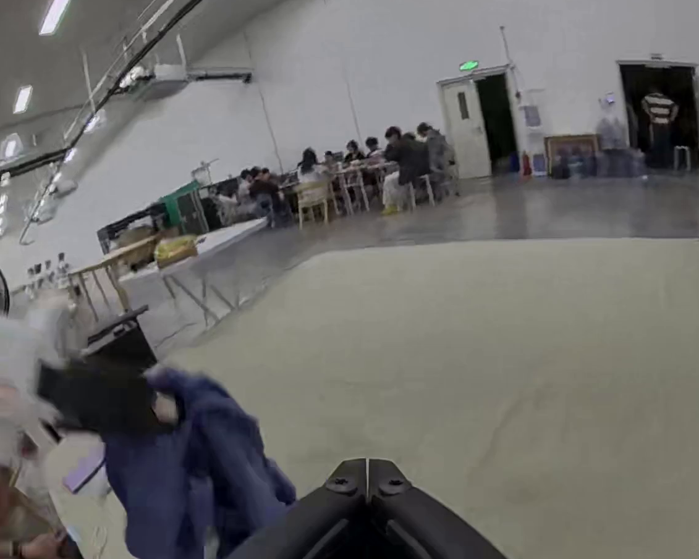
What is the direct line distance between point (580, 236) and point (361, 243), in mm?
2270 millimeters
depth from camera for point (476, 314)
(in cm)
81.6 centimeters
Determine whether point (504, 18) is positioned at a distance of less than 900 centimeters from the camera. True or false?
true
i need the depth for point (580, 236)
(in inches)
106.3 inches
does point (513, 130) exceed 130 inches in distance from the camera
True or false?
true
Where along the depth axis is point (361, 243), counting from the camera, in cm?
390.3 centimeters
